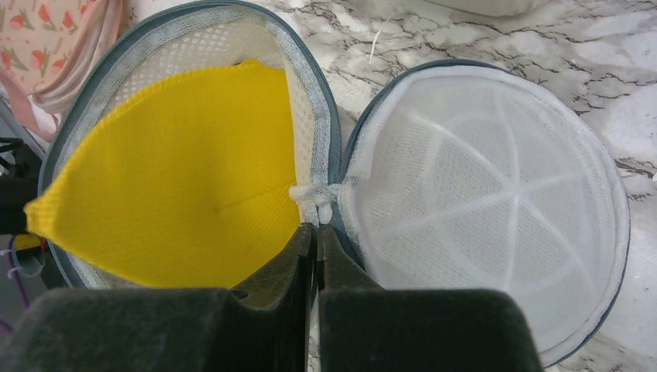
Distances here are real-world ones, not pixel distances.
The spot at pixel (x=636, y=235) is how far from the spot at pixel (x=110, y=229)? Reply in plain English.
The distance is about 10.6 inches.
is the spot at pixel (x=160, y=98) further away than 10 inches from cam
no
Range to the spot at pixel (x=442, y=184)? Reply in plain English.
It's 6.2 inches away.
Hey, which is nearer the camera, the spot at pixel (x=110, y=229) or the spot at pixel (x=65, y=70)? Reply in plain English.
Closer: the spot at pixel (x=110, y=229)
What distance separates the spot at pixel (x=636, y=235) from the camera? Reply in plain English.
Its depth is about 7.3 inches.
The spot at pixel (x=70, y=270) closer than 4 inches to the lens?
no
